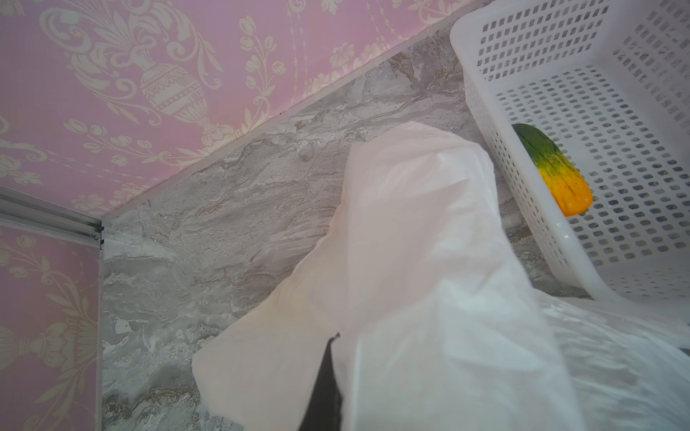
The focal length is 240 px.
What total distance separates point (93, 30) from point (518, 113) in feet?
1.865

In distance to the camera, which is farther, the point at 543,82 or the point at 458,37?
the point at 543,82

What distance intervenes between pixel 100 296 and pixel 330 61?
56.2cm

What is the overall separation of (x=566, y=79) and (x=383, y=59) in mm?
289

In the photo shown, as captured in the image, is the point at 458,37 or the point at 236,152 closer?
the point at 458,37

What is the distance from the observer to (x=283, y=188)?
1.335 feet

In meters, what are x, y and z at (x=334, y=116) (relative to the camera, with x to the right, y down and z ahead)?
(-0.014, -0.161, 0.439)

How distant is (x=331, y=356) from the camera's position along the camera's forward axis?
0.217 feet

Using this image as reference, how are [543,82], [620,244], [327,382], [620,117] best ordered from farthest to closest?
1. [543,82]
2. [620,117]
3. [620,244]
4. [327,382]

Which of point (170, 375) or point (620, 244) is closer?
point (620, 244)

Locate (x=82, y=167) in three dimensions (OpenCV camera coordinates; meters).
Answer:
(-0.446, -0.069, 0.414)

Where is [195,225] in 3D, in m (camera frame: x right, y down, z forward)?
(-0.255, 0.022, 0.421)

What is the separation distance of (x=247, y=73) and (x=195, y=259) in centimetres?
30.2

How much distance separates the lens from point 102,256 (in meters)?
0.446

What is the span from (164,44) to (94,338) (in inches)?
18.97

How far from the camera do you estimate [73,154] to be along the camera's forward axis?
0.392m

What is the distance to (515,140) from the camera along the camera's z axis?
9.43 inches

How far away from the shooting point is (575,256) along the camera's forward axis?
192mm

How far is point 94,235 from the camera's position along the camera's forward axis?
494mm

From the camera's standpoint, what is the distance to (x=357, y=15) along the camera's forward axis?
412mm

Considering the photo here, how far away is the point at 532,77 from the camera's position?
367 mm

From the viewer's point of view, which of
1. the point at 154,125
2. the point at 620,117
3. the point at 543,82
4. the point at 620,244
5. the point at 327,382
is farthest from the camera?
the point at 154,125

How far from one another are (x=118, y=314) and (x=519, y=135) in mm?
638
